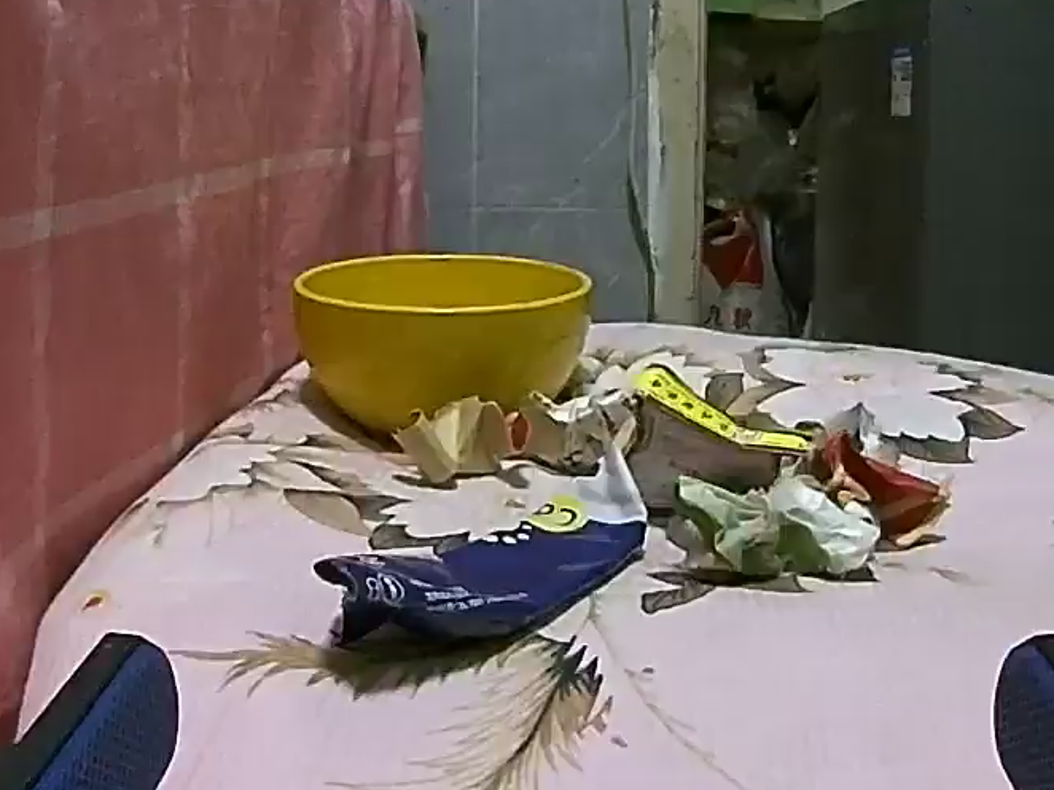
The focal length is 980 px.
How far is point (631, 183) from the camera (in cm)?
86.9
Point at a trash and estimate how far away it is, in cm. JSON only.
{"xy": [787, 531], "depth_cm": 28.9}
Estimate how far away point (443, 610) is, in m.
0.23
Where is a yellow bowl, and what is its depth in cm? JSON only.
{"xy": [406, 336], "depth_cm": 38.8}
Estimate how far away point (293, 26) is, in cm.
46.7
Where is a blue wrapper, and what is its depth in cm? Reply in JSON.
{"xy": [503, 582], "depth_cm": 26.3}
